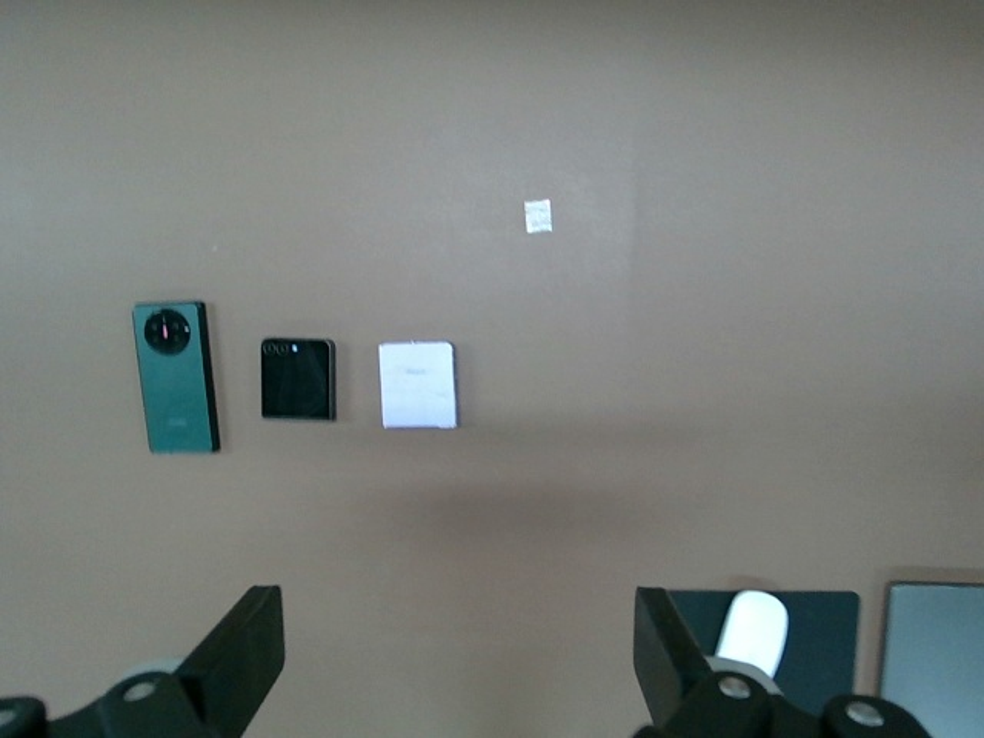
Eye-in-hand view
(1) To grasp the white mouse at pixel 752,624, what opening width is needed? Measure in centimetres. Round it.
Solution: 6
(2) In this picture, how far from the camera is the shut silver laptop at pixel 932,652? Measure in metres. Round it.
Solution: 0.62
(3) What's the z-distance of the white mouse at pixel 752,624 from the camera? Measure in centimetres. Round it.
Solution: 61
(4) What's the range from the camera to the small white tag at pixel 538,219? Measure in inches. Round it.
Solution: 23
